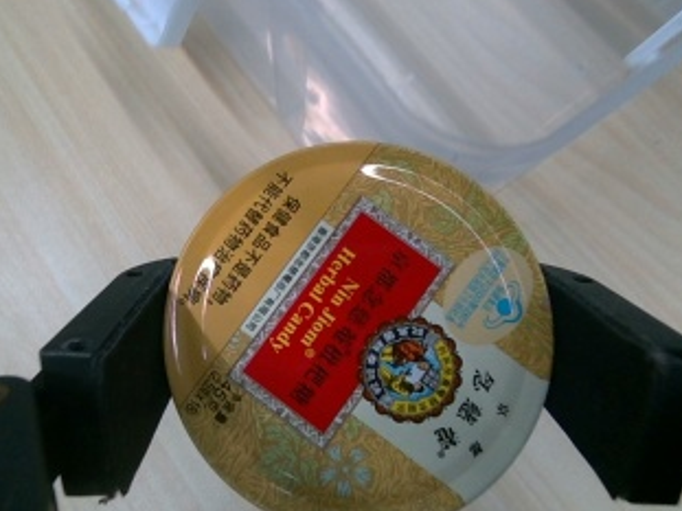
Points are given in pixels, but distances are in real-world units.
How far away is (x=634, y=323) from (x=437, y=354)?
0.028 metres

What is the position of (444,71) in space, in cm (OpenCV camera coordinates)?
(5.4, -9.8, 25.8)

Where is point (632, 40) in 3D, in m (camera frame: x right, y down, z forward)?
(0.160, -0.119, 0.275)

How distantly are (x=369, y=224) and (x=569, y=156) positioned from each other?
0.214 m

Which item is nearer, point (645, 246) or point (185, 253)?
point (185, 253)

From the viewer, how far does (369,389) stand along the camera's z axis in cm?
7.3

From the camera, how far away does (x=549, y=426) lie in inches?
8.64

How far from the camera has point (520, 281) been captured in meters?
0.077

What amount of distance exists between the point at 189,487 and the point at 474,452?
0.535ft

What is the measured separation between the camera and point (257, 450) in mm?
71

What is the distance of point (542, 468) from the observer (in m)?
0.215

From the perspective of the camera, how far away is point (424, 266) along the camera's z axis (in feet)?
0.249

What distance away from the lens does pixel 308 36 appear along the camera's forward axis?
25.5cm

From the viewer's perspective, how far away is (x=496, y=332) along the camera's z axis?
2.98 inches

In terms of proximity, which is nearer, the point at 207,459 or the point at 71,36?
the point at 207,459

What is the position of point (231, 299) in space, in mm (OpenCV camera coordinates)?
(-17, 7, 73)

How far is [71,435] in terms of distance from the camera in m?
0.061

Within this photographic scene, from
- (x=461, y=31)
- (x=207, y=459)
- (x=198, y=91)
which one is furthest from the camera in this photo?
(x=461, y=31)

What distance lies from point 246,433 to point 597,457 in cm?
5.3

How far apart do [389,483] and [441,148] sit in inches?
7.91

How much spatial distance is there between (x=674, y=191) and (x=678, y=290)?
5.1 centimetres

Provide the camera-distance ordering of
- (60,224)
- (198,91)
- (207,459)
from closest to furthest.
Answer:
(207,459) → (60,224) → (198,91)
